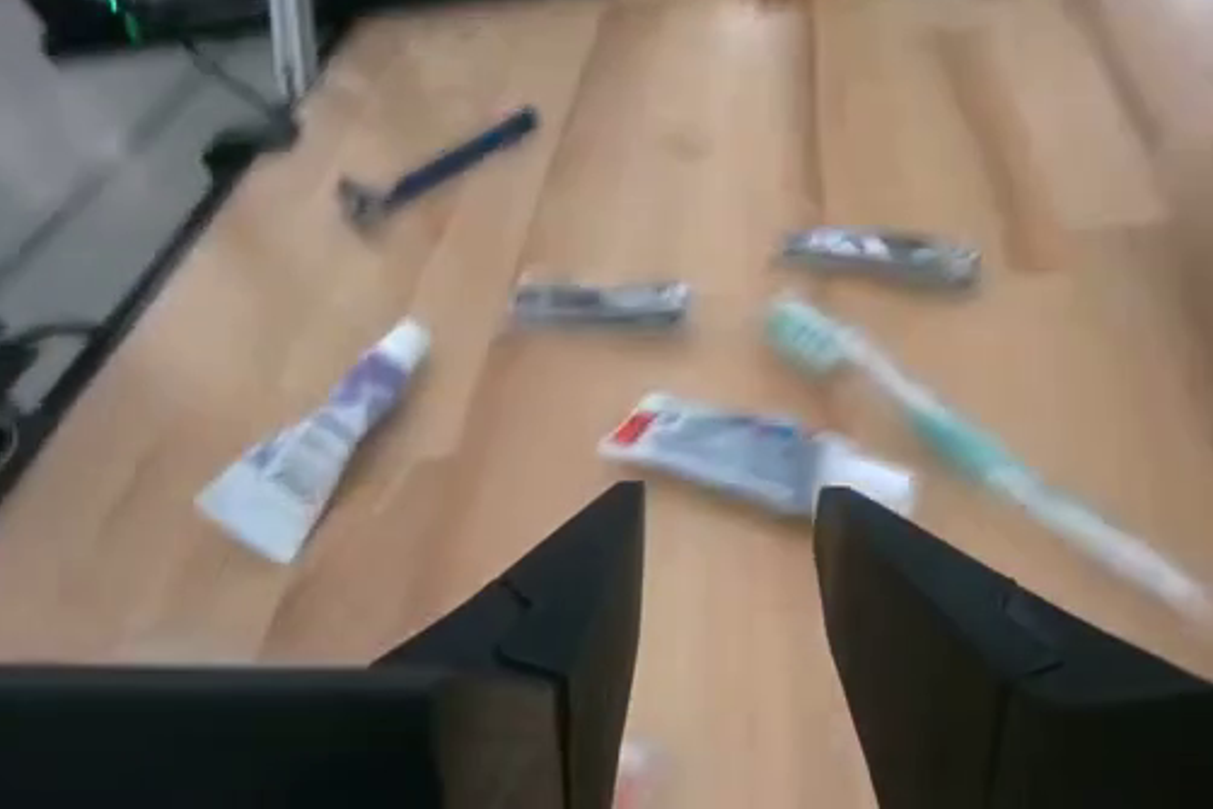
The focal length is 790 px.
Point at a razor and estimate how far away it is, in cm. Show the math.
Pixel: (436, 165)
Opposite edges: (345, 206), (520, 138)
Size in the image = sqrt((520 - 345)^2 + (206 - 138)^2) = 188 px
Physical size ≈ 9.9 cm
Distance = focal length * physical size / size in the image = 790 * 9.9 / 188 = 41.6 cm
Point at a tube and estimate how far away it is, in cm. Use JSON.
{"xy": [738, 455], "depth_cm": 24.9}
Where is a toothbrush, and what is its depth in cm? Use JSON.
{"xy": [967, 462], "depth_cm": 24.3}
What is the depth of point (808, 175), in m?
0.361
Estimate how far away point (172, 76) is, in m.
0.589
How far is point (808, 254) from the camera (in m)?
0.322
